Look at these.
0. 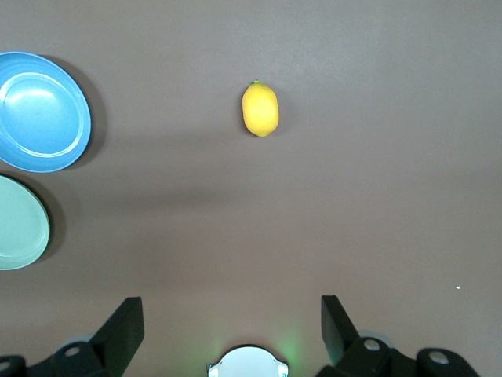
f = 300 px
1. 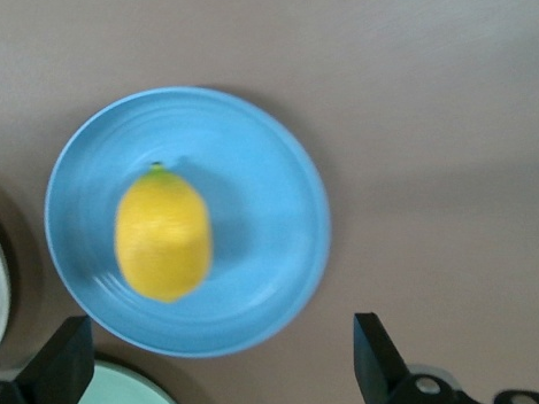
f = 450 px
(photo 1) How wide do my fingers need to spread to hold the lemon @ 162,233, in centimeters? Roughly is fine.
Best guess: 6 cm.
